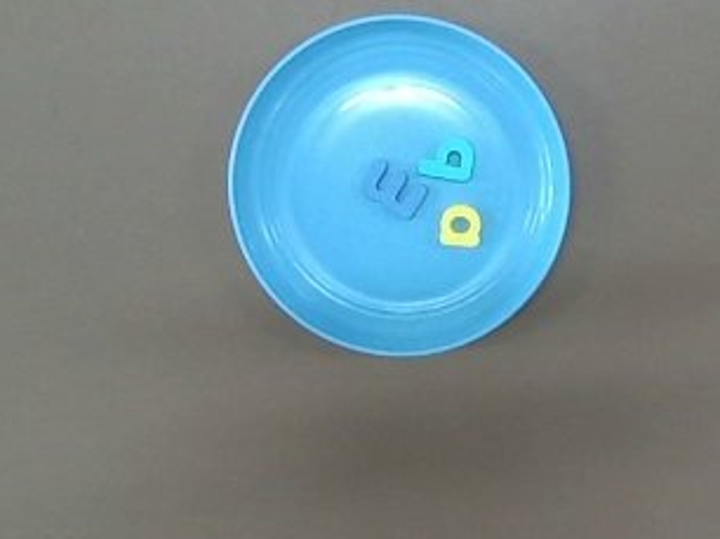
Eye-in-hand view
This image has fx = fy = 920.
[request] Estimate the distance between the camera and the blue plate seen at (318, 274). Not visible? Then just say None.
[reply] 55.4 centimeters
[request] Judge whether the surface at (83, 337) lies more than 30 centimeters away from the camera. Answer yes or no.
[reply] Yes
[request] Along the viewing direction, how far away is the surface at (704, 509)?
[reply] 56.4 centimeters
